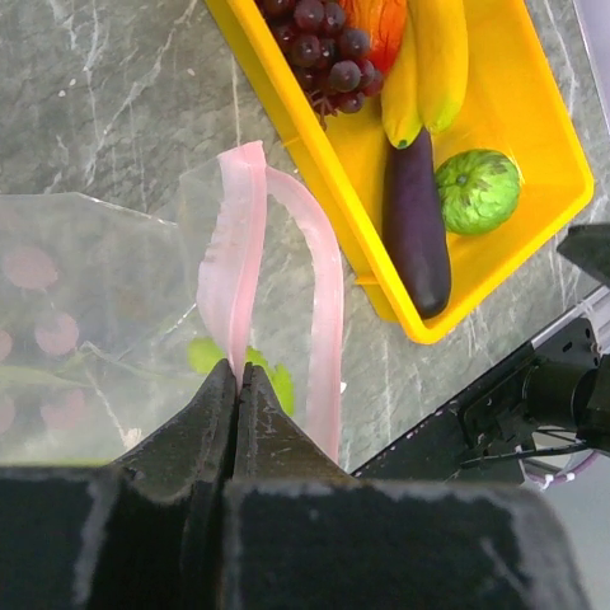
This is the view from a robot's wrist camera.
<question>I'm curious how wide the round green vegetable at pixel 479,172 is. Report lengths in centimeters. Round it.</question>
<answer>6</answer>
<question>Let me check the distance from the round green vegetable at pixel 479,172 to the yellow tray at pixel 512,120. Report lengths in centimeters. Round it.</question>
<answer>11</answer>
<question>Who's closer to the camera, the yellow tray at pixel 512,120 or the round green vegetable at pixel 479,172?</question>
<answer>round green vegetable</answer>
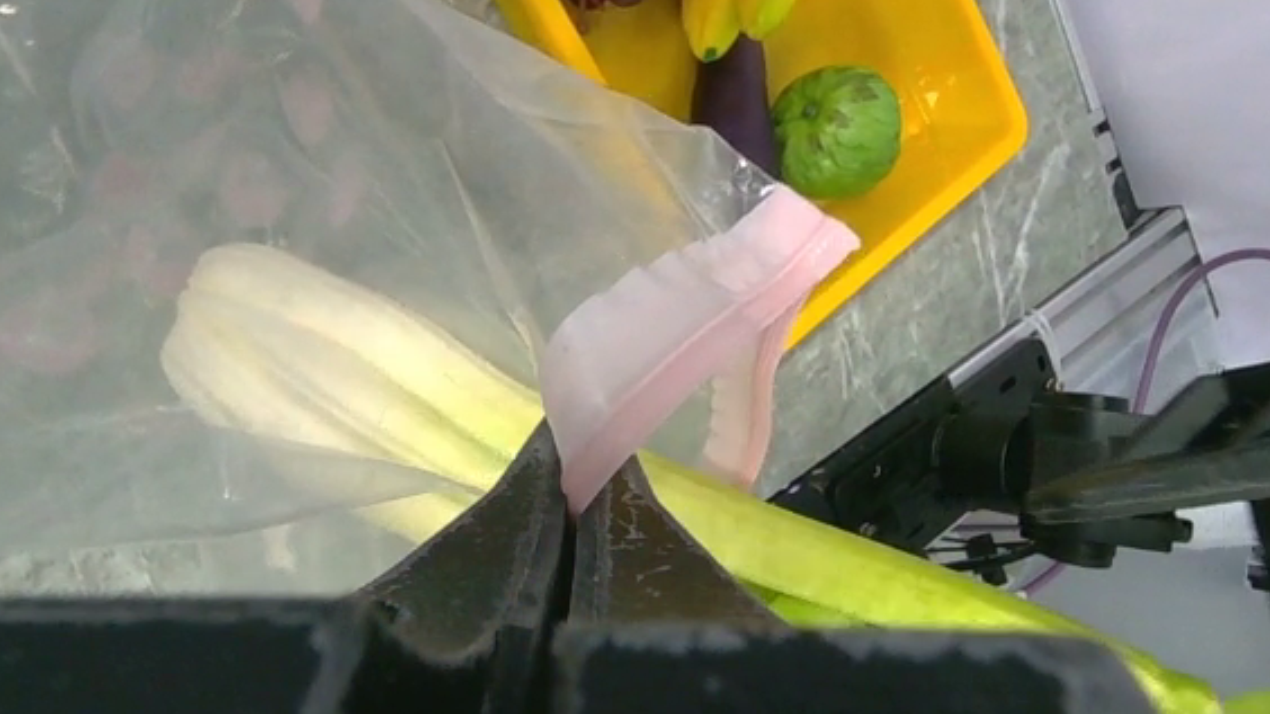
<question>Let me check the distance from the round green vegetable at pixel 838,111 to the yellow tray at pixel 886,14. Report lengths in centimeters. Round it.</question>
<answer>11</answer>
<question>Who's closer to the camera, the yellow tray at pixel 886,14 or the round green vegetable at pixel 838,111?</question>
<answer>round green vegetable</answer>
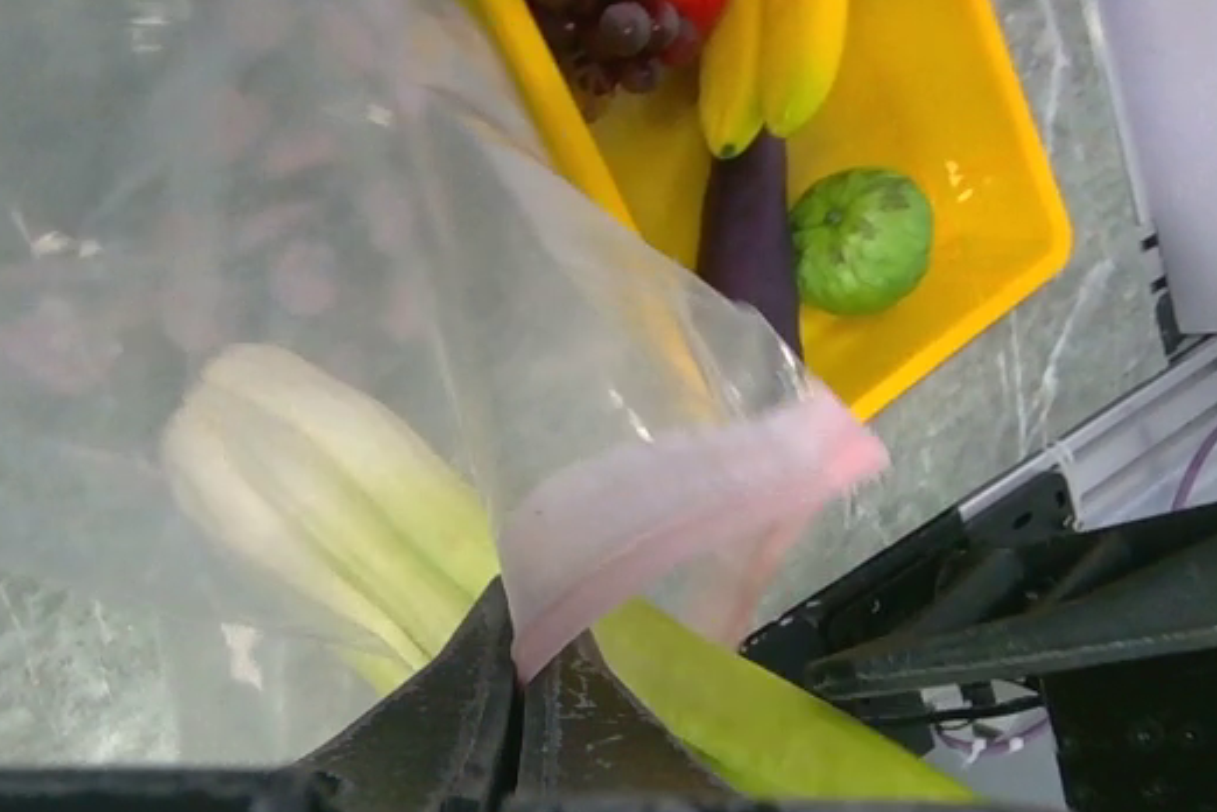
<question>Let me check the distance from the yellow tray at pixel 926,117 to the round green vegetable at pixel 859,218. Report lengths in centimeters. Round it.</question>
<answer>11</answer>
